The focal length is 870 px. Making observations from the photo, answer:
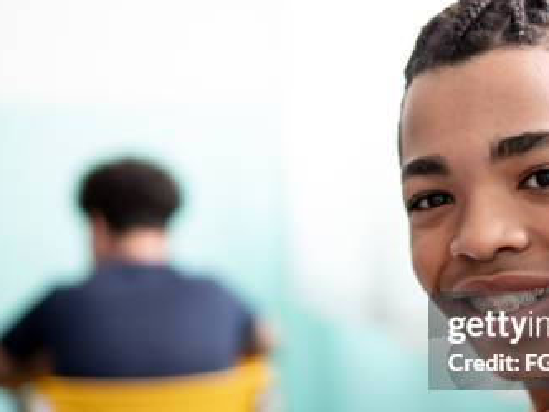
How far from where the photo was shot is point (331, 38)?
1668 mm

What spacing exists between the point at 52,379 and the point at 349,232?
0.98 metres

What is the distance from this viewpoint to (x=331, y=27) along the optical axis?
65.6 inches

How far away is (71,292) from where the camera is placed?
1566 mm

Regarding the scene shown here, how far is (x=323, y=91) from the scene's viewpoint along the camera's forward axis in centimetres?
178

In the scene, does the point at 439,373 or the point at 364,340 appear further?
the point at 364,340

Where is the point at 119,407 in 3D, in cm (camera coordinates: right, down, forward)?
(-22, 29, 126)

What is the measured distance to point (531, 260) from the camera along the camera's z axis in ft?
1.64

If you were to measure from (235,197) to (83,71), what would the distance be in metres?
0.63

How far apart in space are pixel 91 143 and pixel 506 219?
244 cm

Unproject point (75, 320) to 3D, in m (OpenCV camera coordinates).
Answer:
(-0.35, 0.20, 1.54)

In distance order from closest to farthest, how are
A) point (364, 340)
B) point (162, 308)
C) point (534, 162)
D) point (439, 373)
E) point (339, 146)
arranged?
1. point (534, 162)
2. point (439, 373)
3. point (162, 308)
4. point (339, 146)
5. point (364, 340)

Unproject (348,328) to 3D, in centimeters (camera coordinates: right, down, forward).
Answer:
(23, 38, 268)

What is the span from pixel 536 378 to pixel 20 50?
7.82 feet

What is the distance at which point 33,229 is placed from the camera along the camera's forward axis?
9.13ft

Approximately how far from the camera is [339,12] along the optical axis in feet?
5.01

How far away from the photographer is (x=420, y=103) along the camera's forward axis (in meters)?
0.52

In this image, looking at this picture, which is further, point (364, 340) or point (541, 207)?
point (364, 340)

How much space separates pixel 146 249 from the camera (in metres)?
1.66

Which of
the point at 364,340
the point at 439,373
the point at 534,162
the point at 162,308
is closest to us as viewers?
the point at 534,162

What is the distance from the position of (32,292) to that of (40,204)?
0.28m

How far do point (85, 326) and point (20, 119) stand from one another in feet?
4.55
